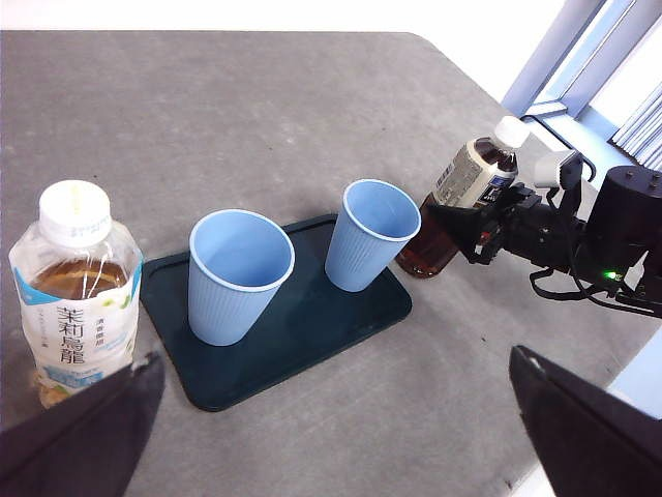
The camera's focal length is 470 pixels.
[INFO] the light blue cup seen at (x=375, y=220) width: 7.1 cm
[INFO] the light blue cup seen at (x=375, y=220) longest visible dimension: 12.3 cm
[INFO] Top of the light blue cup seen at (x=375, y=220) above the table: 11.0 cm
